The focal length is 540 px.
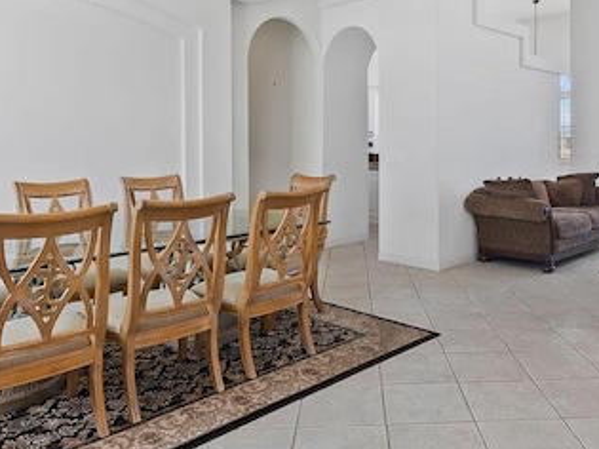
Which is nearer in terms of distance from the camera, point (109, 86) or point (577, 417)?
point (577, 417)

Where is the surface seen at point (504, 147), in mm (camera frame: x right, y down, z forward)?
(2285, -856, 5597)

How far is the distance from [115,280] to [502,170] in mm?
4088

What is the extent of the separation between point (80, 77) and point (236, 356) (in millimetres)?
2570

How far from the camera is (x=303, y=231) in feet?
10.1

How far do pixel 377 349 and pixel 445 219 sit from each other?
212 centimetres

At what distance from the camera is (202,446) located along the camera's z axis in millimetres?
2400

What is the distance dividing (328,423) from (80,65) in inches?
132

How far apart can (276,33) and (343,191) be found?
210cm

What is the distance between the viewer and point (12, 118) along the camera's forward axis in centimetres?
412

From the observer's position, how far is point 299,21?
18.9 feet

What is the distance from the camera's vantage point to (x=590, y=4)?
645 cm

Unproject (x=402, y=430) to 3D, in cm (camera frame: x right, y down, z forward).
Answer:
(46, 87, 238)

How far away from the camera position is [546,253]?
470 centimetres

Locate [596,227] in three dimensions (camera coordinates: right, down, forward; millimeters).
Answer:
(3071, 32, 5178)

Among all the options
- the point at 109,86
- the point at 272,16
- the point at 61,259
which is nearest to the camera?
the point at 61,259

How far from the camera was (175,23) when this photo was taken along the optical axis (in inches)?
189

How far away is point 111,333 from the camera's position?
2.67 meters

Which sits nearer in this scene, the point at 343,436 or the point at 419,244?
the point at 343,436

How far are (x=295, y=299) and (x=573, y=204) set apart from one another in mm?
3860

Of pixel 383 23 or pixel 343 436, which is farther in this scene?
pixel 383 23

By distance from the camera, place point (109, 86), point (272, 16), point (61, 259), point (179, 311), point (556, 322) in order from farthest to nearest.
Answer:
point (272, 16)
point (109, 86)
point (556, 322)
point (179, 311)
point (61, 259)

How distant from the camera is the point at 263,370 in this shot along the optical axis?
10.2 ft
